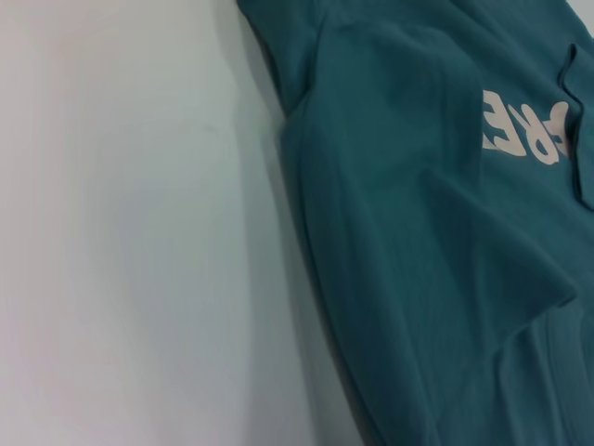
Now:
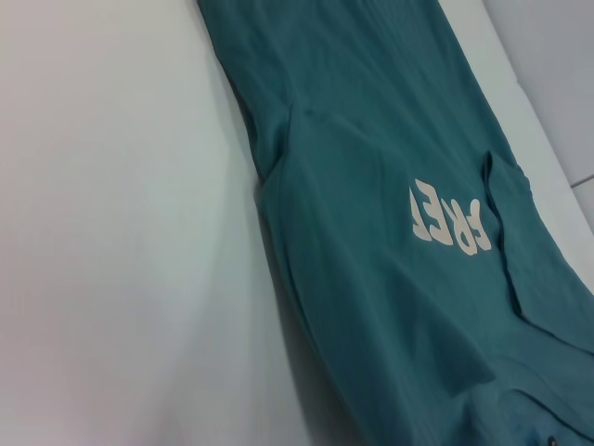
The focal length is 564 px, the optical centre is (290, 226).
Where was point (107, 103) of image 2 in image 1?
[210, 243]
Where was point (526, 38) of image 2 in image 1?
out of view
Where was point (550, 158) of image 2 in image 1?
out of view
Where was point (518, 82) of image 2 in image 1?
out of view
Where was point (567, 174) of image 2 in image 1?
out of view
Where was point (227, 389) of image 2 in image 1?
out of view
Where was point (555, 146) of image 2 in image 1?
out of view
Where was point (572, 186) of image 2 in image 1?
out of view
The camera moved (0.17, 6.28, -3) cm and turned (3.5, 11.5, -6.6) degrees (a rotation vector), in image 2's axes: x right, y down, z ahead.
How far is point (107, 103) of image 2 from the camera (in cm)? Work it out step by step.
In image 1: (210, 243)
Lens distortion: small
With the camera's turn undone = (210, 243) rotated by (-3.5, -11.5, 6.6) degrees = (86, 263)
Shift in y = 263 - 103 = 160 px
Pixels from centre = 263 - 226 = 37 px
Depth = (focal length × move down - pixels from centre × move ahead) / shift = (564 × 6.28 - 37 × (-3)) / 160 = (3541.92 - (-111)) / 160 = 3652.92 / 160 = 22.8 cm
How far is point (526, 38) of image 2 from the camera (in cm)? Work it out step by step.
In image 1: out of view, so can't triangulate
Depth by eye ≈ 97.3 cm
